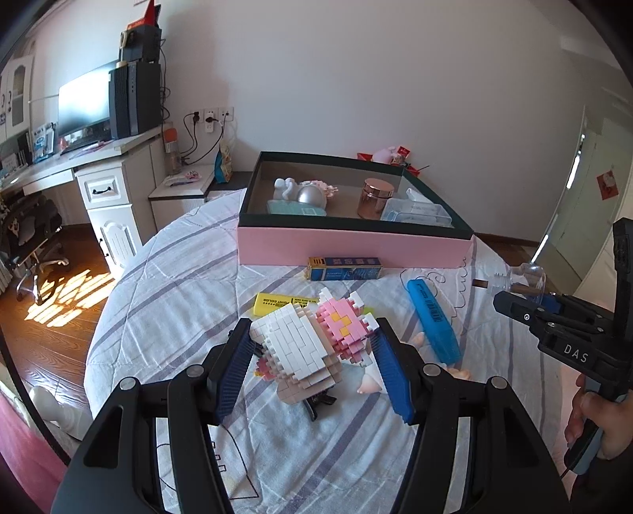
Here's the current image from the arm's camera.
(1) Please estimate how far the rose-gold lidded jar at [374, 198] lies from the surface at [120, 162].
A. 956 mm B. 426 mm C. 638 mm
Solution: A
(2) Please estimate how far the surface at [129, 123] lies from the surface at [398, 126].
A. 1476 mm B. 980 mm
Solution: A
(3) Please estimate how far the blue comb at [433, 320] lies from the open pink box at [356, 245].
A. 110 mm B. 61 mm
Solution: A
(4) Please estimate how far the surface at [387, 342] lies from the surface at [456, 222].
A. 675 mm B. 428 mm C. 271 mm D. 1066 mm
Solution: C
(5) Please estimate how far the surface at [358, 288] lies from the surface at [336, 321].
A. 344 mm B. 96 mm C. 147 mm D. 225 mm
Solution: C
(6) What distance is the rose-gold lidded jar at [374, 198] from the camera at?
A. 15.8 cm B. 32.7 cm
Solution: B
